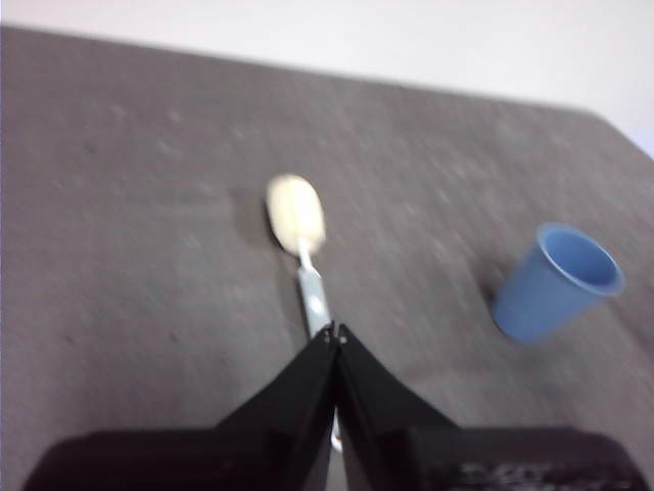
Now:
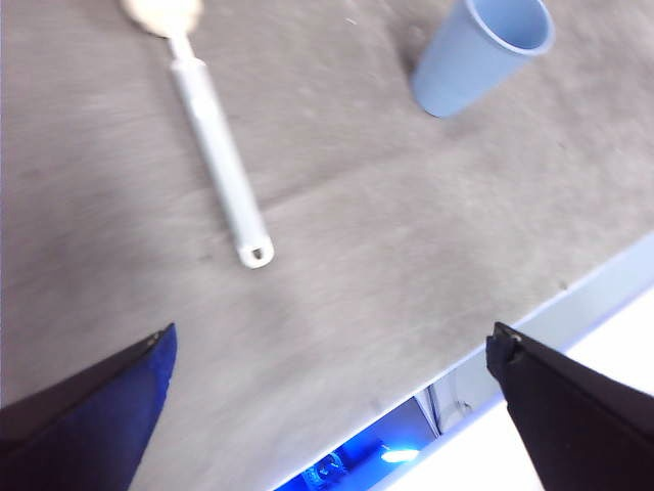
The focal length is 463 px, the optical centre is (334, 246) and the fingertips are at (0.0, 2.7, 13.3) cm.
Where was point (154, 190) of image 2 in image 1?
[265, 365]
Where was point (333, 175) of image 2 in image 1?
[417, 376]
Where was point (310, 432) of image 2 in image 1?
out of view
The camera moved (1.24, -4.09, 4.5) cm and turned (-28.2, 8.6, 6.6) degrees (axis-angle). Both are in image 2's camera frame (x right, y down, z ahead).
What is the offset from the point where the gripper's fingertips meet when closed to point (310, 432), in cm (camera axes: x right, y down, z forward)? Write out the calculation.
In image 1: out of view, so can't triangulate
Depth by eye ~ 30.6 cm
Right of the camera = (x - centre x) * depth / focal length = (310 - 334) * 30.6 / 463 = -1.6 cm
Down from the camera = (y - centre y) * depth / focal length = (432 - 246) * 30.6 / 463 = 12.3 cm
From the fingertips = (right, down, depth) - fingertips = (-1.6, 12.3, 30.6) - (0.0, 2.7, 13.3) = (-1.6, 9.6, 17.3) cm
Between the fingers? no
